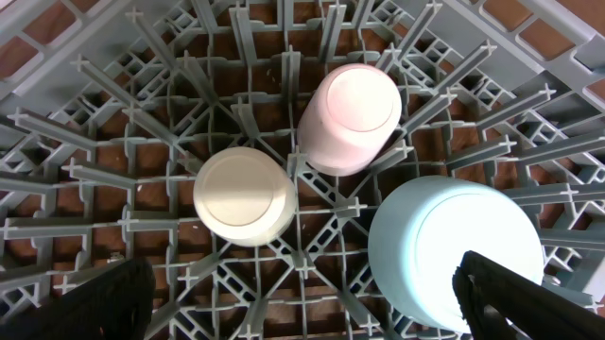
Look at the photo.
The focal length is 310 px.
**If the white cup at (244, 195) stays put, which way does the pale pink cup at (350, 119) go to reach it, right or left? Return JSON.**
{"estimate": "left"}

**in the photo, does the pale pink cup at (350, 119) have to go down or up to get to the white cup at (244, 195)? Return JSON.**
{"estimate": "down"}

